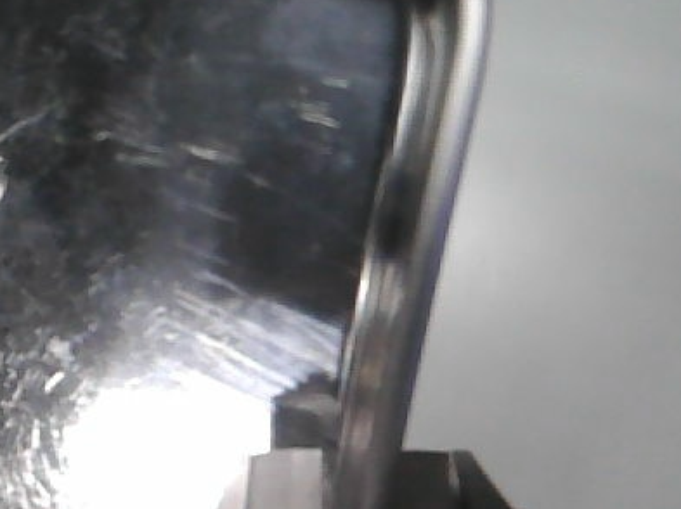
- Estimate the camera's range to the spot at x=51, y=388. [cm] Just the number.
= 16.5
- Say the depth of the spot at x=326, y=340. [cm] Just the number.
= 15.8
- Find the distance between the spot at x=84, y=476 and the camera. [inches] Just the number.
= 6.5
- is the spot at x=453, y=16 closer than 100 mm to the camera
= No.
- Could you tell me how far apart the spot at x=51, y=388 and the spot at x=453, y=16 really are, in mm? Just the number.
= 105
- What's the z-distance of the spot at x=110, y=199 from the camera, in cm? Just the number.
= 16.3
